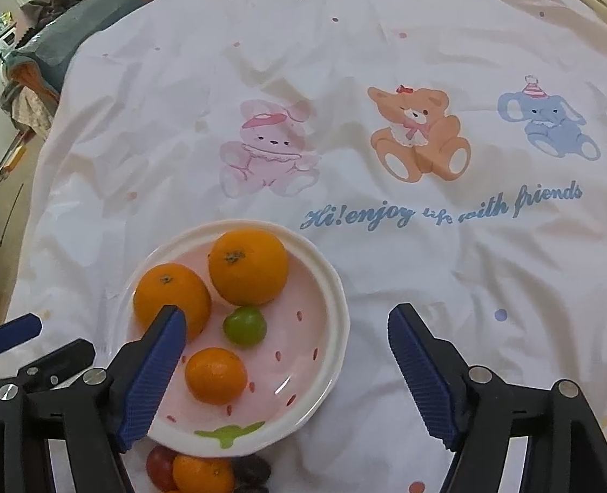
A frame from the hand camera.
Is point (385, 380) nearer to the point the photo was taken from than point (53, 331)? yes
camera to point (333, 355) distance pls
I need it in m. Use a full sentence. From the viewpoint of this photo, point (333, 355) is 0.215m away.
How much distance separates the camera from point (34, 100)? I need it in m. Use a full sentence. Relative to the camera, point (34, 100) sits at a depth of 0.568m.
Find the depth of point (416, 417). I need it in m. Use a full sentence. Point (416, 417) appears at a camera distance of 0.192m.
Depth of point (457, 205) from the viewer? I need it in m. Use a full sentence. Point (457, 205) is at a depth of 0.268m.
